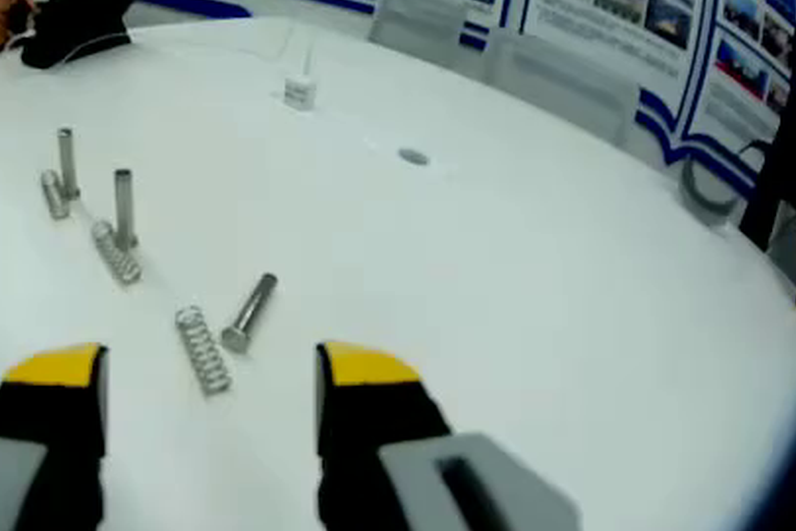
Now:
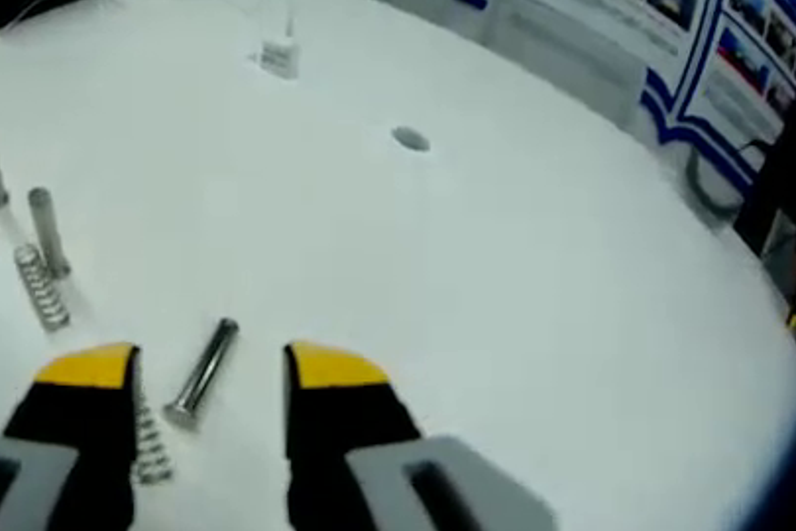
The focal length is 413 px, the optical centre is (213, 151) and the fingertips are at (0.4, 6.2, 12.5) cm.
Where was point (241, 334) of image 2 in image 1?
[279, 288]
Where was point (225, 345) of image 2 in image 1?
[267, 289]
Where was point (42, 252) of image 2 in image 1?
[116, 227]
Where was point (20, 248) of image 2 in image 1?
[96, 225]
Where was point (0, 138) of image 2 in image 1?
[77, 142]
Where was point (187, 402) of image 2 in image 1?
[242, 325]
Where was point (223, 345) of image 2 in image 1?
[266, 289]
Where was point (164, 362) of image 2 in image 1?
[218, 306]
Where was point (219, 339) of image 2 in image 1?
[262, 286]
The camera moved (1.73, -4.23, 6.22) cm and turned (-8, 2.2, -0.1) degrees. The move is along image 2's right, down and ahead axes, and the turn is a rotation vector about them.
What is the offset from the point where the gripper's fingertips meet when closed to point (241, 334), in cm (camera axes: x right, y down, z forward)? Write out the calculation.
In image 1: (279, 288)
Lens distortion: small
With the camera's turn undone = (279, 288) rotated by (8, -2.2, 0.1) degrees = (261, 226)
Shift in y = 226 - 334 = -108 px
Pixels from centre = 226 - 151 = 75 px
Depth = (focal length * move down - pixels from centre * move ahead) / shift = (413 * (-4.23) - 75 * 6.22) / (-108) = (-1746.99 - 466.5) / (-108) = -2213.49 / (-108) = 20.5 cm
Right of the camera ~ 1.5 cm
Down from the camera ~ 9.8 cm
Offset = (right, down, depth) - fingertips = (1.5, 9.8, 20.5) - (0.4, 6.2, 12.5) = (1.1, 3.6, 8.0) cm
Between the fingers? no
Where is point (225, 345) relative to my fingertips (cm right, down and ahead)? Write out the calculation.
In image 1: (267, 289)
Lens distortion: small
With the camera's turn undone = (267, 289) rotated by (8, -2.2, 0.1) degrees = (249, 227)
Shift in y = 227 - 345 = -118 px
Pixels from centre = 227 - 151 = 76 px
Depth = (focal length * move down - pixels from centre * move ahead) / shift = (413 * (-4.23) - 76 * 6.22) / (-118) = (-1746.99 - 472.72) / (-118) = -2219.71 / (-118) = 18.8 cm
Right of the camera ~ 0.6 cm
Down from the camera ~ 9.5 cm
Offset = (right, down, depth) - fingertips = (0.6, 9.5, 18.8) - (0.4, 6.2, 12.5) = (0.2, 3.3, 6.3) cm
Between the fingers? no
